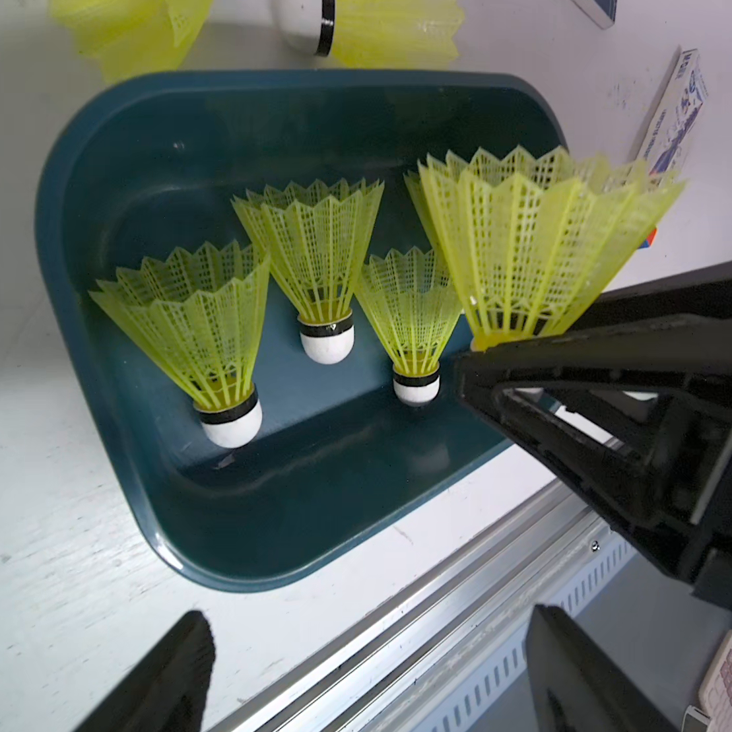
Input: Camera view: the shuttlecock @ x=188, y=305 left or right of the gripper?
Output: left
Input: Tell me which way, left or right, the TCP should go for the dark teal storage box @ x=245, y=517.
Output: left
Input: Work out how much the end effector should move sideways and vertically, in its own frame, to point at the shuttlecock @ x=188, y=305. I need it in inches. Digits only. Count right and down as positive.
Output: [-2.4, -1.7]
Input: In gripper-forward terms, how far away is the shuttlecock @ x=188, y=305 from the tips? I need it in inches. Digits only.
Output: 3.0
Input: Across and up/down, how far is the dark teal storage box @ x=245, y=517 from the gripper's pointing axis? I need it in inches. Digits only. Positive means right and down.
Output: [-2.3, 2.0]
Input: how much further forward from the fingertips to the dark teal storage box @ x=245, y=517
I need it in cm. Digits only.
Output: 8.6
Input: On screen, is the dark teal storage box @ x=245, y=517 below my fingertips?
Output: no
